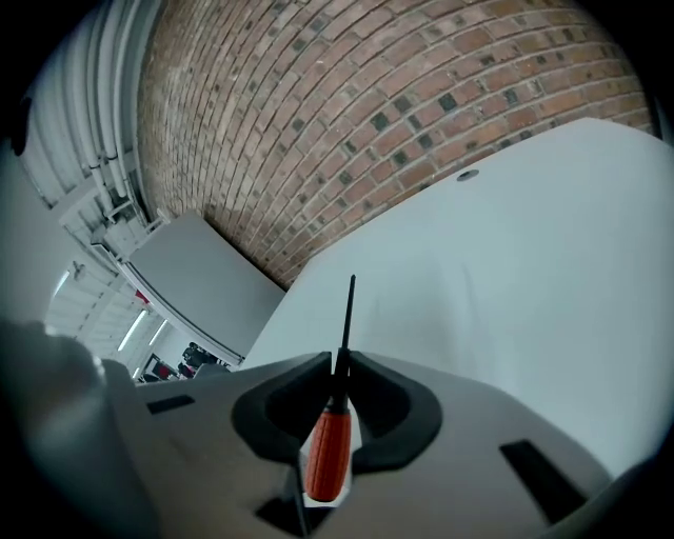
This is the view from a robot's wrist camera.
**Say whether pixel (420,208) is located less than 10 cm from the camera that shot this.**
Nope

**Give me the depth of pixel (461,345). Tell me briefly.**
Roughly 12.2 cm from the viewpoint.

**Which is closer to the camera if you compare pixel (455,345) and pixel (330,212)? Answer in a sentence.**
That's pixel (455,345).

